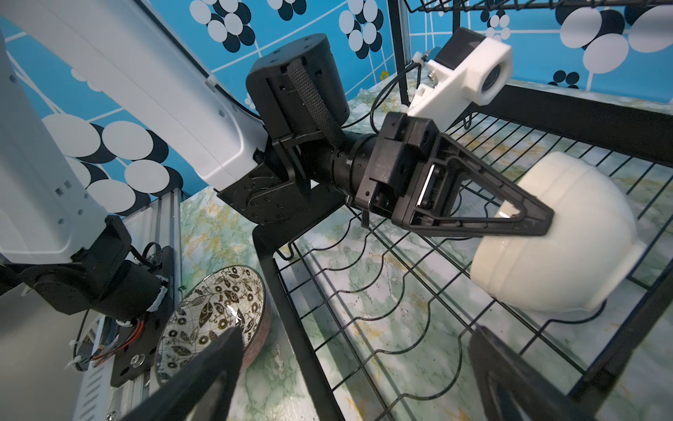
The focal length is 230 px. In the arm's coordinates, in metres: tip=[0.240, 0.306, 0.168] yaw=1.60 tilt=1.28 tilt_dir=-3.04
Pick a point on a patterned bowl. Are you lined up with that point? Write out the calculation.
Patterned bowl: pixel (228, 297)
Spot straight below the gripper: (393, 407)
Error right in the image ~ -0.192 m
Error up in the image ~ 0.106 m
Image right, in the arm's axes = (cos(yaw), sin(yaw)) = (cos(1.60), sin(1.60)) = (-0.029, 1.000)
Image up, in the arm's axes = (-sin(yaw), cos(yaw)) = (-1.000, -0.029)
Move = error right * image right + error up * image up = -0.192 * (-0.029, 1.000) + 0.106 * (-1.000, -0.029) = (-0.100, -0.195) m
Target = tip + move = (0.240, 0.306) + (-0.100, -0.195) = (0.140, 0.111) m
Length of the move = sqrt((-0.100)**2 + (-0.195)**2) = 0.219 m
Lined up (within 0.02 m)? 0.219 >= 0.02, so no
